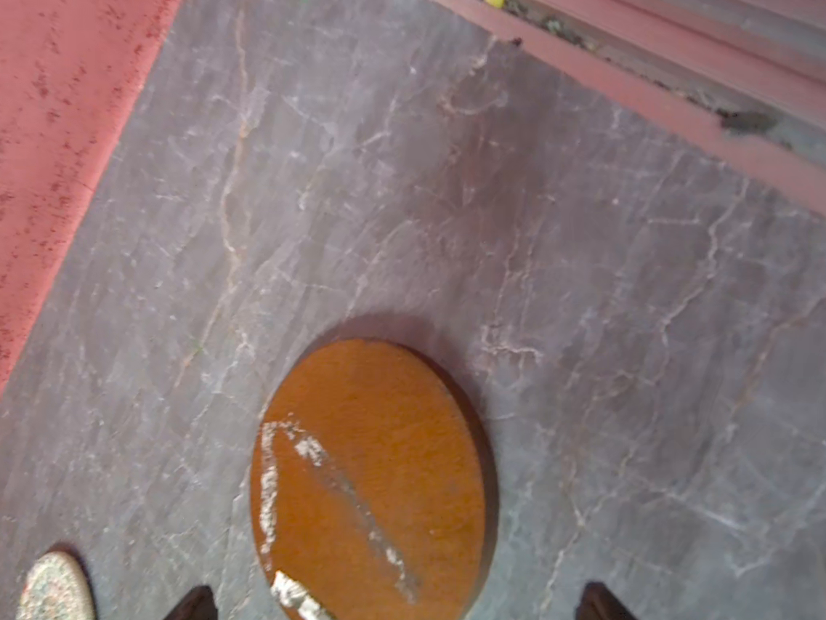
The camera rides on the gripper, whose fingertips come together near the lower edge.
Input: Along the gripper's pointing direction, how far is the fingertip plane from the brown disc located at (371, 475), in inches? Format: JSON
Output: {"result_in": 3.0}
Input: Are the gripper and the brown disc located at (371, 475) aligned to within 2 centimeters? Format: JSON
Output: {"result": false}
